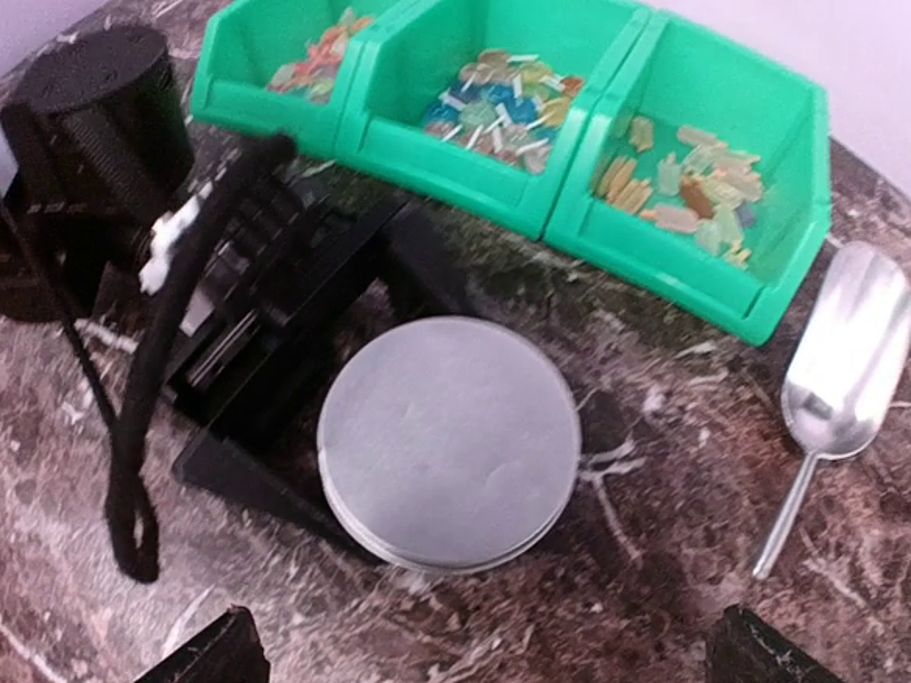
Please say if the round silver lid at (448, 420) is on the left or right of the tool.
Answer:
Confirmed: left.
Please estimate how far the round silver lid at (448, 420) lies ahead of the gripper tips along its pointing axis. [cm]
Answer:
Roughly 8.0 centimeters ahead of the tips.
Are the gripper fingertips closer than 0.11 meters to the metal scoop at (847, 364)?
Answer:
Nope.
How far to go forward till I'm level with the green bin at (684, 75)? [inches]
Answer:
11.4 inches forward.
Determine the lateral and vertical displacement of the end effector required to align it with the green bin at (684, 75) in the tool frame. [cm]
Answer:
You'd move 12.9 centimeters to the right and 13.5 centimeters up.
